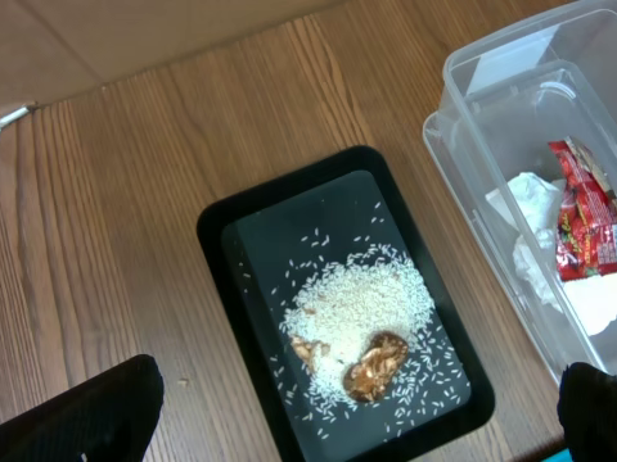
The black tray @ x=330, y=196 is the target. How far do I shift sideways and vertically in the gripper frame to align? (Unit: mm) The in-plane displacement from the gripper axis to the black tray @ x=330, y=196 amounts to 33 mm to the left and 81 mm down.
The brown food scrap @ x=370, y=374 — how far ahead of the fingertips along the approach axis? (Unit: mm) Approximately 214 mm.
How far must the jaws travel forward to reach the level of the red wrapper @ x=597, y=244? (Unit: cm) 24.8 cm ahead.
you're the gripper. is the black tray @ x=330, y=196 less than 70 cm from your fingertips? Yes
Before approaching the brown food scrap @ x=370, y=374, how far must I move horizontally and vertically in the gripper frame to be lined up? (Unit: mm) Move the gripper 7 mm to the right and 211 mm down.
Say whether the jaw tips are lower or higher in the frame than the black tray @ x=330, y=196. The jaw tips are lower in the frame.
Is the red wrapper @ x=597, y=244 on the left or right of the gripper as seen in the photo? Right, that's it.
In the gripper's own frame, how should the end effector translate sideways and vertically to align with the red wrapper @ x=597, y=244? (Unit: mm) Aligning the claw with the red wrapper @ x=597, y=244 in the tool frame takes 203 mm to the right and 95 mm down.
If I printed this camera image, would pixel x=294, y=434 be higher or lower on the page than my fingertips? Pixel x=294, y=434 is lower in the camera image.
